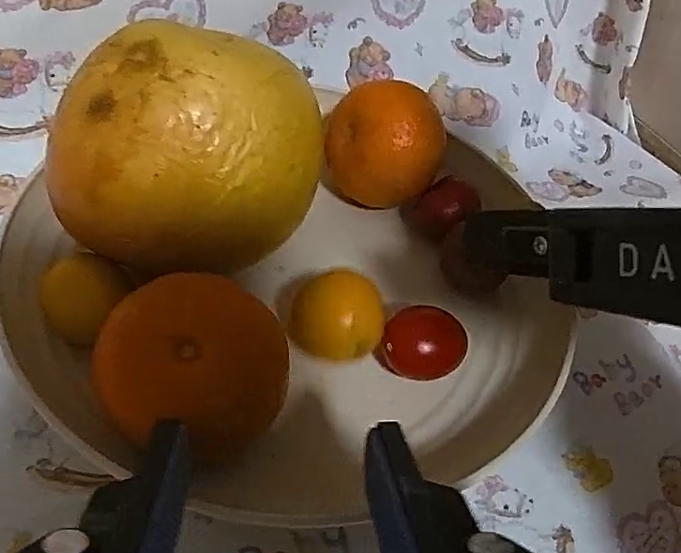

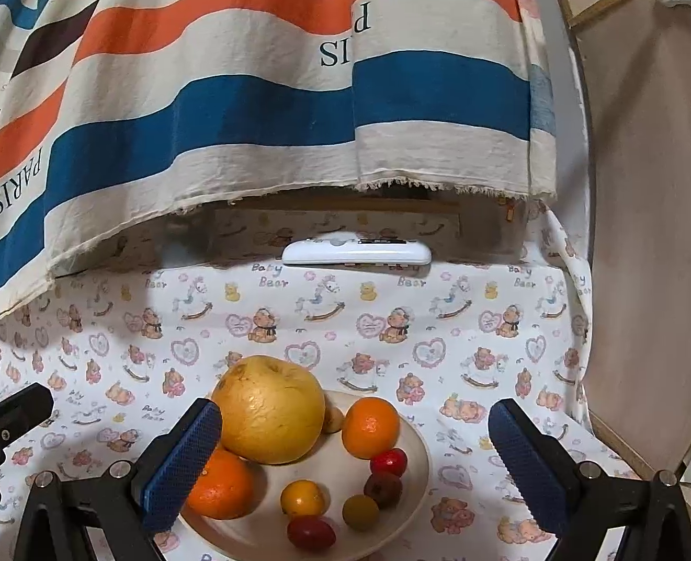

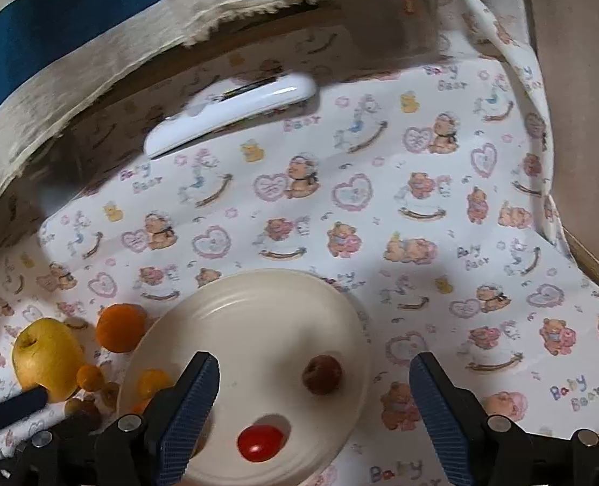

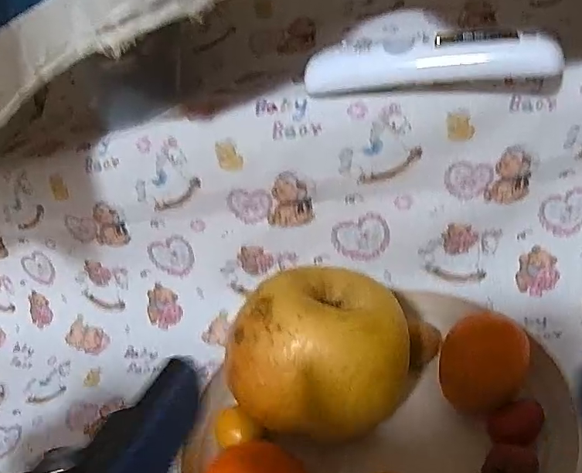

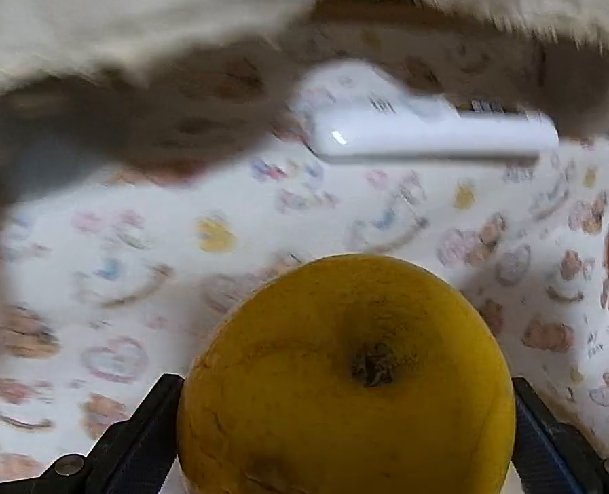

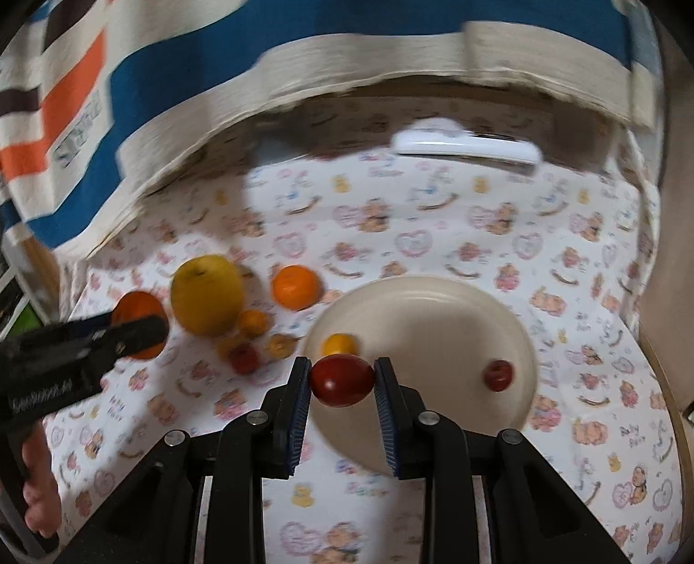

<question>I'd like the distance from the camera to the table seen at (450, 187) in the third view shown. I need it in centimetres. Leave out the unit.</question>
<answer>27.0</answer>
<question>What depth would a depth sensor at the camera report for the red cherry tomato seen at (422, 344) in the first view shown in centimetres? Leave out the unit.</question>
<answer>17.1</answer>
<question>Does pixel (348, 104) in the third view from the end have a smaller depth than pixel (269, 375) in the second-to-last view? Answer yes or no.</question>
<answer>no</answer>
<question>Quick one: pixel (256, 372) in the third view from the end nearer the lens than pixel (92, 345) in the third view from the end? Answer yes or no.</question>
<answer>yes</answer>
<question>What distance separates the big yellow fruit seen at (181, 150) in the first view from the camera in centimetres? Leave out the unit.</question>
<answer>14.2</answer>
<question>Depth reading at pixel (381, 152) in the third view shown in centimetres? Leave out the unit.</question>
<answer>26.9</answer>
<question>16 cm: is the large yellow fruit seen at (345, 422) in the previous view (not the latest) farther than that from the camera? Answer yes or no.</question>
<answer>no</answer>
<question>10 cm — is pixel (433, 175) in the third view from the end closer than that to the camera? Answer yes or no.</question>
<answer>no</answer>
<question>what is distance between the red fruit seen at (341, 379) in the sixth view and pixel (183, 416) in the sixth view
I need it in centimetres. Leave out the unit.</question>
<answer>19.3</answer>
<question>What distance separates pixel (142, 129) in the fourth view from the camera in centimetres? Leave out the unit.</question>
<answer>28.5</answer>
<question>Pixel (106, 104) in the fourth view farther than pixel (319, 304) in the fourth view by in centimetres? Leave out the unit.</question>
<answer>8.5</answer>
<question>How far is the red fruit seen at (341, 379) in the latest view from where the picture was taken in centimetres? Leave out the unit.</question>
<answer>10.9</answer>
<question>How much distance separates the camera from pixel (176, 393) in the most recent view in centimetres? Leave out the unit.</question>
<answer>22.2</answer>
